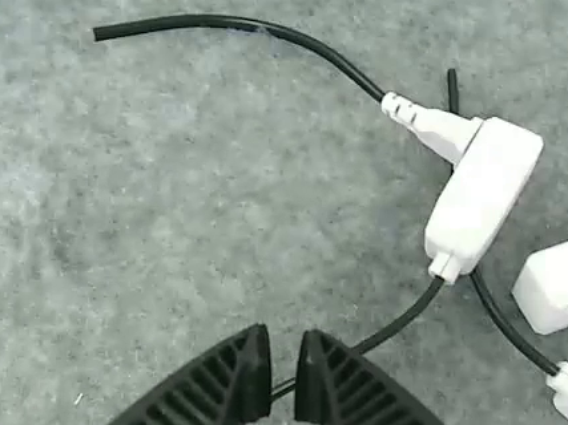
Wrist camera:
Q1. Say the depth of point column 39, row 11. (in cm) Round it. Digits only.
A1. 25

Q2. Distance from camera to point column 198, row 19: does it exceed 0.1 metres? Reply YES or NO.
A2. YES

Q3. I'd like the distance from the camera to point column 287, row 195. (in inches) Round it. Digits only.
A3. 9

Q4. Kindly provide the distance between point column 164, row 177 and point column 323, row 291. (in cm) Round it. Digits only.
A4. 7

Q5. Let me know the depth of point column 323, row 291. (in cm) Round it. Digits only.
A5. 22

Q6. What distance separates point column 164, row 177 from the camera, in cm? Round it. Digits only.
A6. 23

